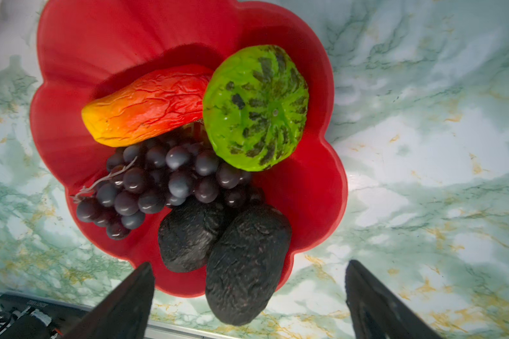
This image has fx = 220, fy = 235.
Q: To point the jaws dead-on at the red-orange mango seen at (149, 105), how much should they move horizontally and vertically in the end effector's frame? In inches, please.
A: Left by 2.7 inches; up by 1.8 inches.
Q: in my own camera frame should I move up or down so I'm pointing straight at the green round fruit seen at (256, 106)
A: Up.
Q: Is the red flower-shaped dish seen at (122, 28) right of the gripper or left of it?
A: Left.
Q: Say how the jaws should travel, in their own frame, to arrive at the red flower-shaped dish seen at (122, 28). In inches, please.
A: Left by 3.5 inches; up by 3.6 inches; forward by 4.5 inches.
